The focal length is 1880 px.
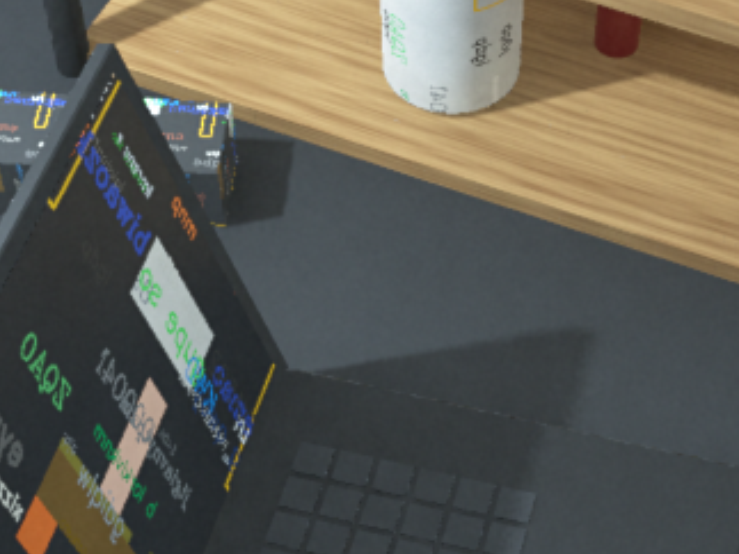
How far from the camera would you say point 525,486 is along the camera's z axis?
2.806ft

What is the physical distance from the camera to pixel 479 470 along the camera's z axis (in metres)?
0.861

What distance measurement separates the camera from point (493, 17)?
0.942m

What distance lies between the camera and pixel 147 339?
782mm

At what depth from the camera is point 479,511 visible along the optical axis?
2.779 ft

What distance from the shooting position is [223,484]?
0.844 metres

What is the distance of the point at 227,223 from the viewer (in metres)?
0.971

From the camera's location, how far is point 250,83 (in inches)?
39.91
